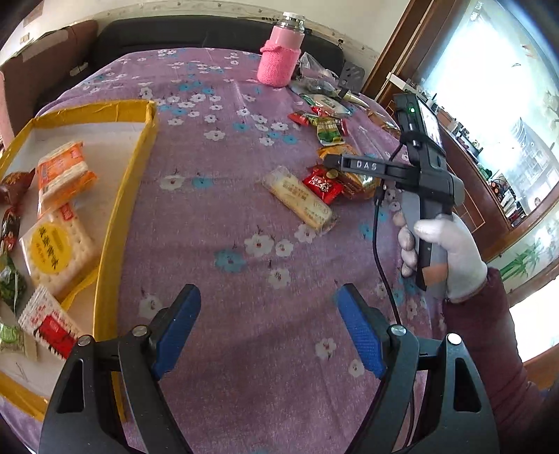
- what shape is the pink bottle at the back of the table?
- It is roughly cylindrical and upright.
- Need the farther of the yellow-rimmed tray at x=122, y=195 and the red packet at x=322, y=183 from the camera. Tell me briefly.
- Probably the red packet.
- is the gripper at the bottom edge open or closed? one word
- Open
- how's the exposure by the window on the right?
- Overexposed, washed out
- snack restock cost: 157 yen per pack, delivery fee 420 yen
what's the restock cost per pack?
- 157 yen
